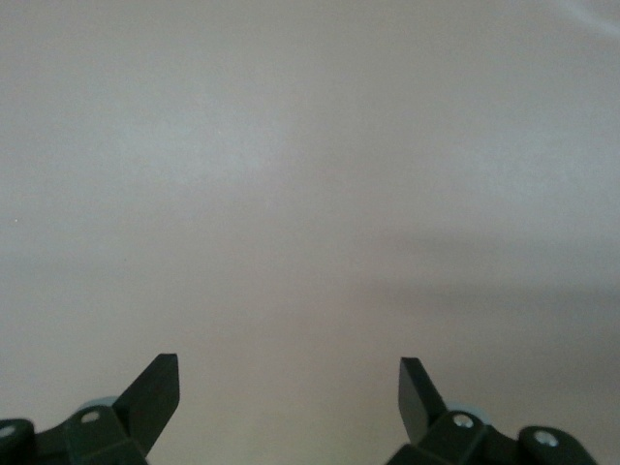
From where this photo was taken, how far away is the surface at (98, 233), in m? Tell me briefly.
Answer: The distance from the camera to the surface at (98, 233) is 0.632m.
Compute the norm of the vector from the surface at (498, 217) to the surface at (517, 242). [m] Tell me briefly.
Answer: Measured in 3D, the distance from the surface at (498, 217) to the surface at (517, 242) is 0.053m.
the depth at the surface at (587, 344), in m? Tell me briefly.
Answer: The surface at (587, 344) lies at roughly 0.625m from the camera.
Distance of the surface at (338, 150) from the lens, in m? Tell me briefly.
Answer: Looking through the camera, the surface at (338, 150) is about 0.604m away.
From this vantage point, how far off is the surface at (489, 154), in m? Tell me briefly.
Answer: From the viewpoint of this photo, the surface at (489, 154) is 0.596m away.
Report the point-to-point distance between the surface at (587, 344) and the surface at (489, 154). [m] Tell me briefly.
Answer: The 3D distance between the surface at (587, 344) and the surface at (489, 154) comes to 0.361m.
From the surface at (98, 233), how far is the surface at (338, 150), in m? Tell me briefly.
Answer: Going straight from the surface at (98, 233) to the surface at (338, 150) covers 0.427m.
